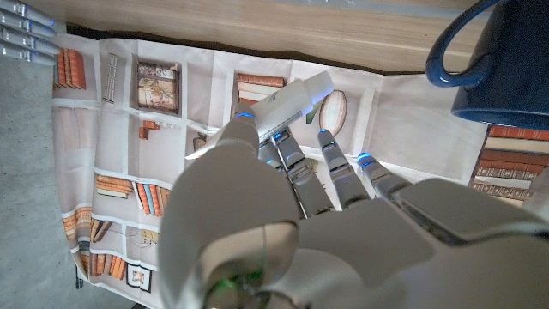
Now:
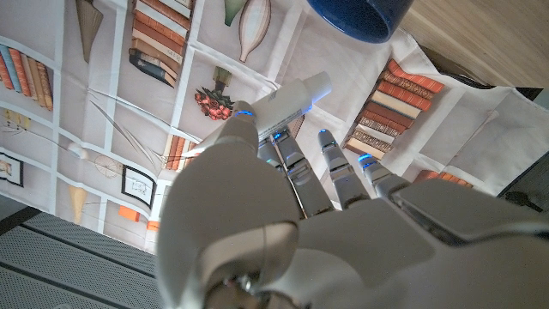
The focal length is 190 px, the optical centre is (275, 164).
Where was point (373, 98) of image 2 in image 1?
[486, 146]
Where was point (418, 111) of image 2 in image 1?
out of view
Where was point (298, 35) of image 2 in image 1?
[376, 111]
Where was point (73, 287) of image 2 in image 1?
out of view
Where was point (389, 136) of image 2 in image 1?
[521, 180]
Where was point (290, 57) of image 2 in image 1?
[372, 131]
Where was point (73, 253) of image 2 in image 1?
out of view
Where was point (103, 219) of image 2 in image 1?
out of view
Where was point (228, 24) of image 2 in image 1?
[310, 123]
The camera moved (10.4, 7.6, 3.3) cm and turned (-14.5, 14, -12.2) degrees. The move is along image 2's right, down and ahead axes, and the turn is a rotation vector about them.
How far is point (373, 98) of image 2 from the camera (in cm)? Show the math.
In image 1: (486, 146)
Lens distortion: small, but non-square pixels can throw off triangulation
Depth ~ 42.6 cm
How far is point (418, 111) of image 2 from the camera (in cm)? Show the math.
In image 1: out of view, so can't triangulate
Depth ~ 43.5 cm
